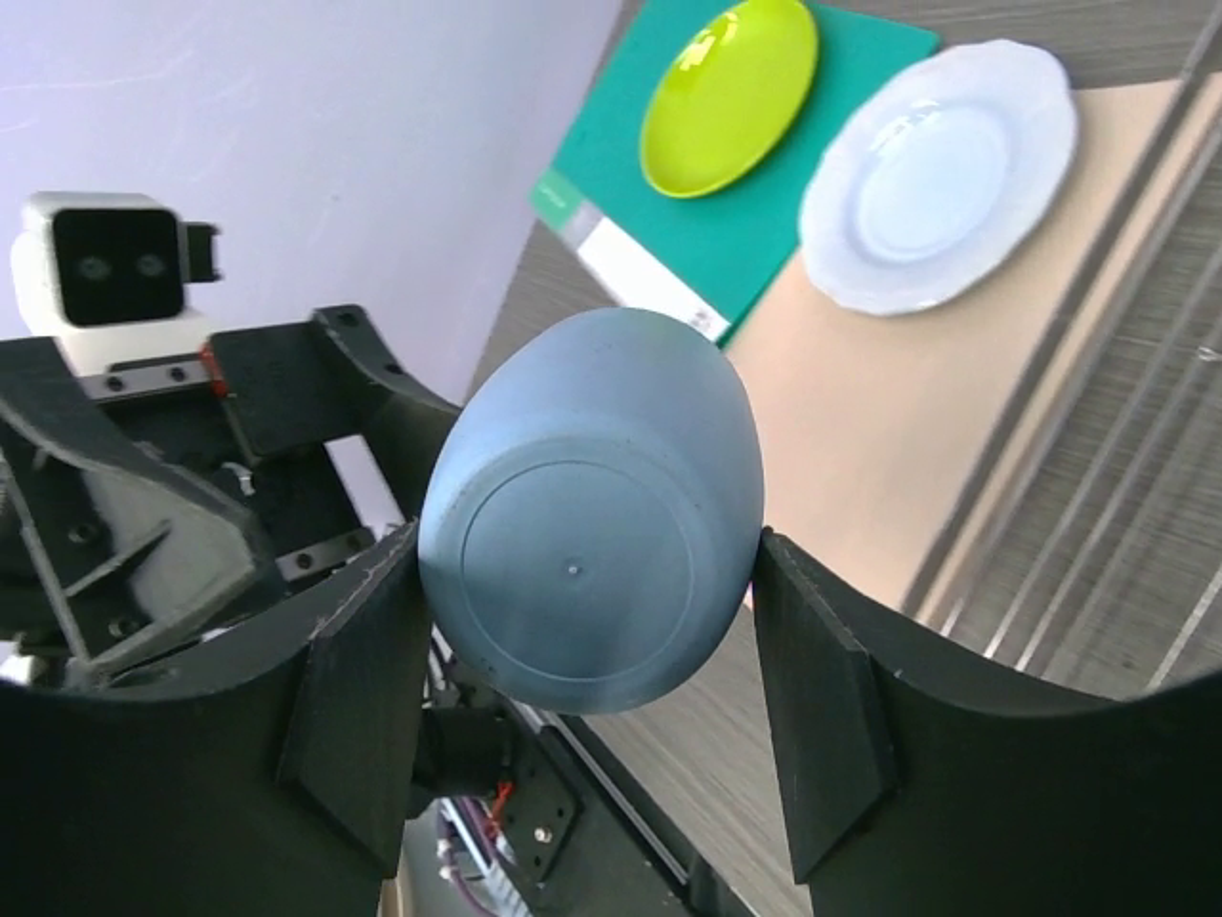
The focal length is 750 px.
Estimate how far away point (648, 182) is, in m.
0.578
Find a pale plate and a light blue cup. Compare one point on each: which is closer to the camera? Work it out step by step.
Pale plate: at (948, 167), depth ≈ 38.7 cm
Light blue cup: at (592, 520), depth ≈ 11.6 cm
Comparison: 11.6 < 38.7
Answer: light blue cup
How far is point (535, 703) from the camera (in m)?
0.128
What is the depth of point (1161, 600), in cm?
28.8
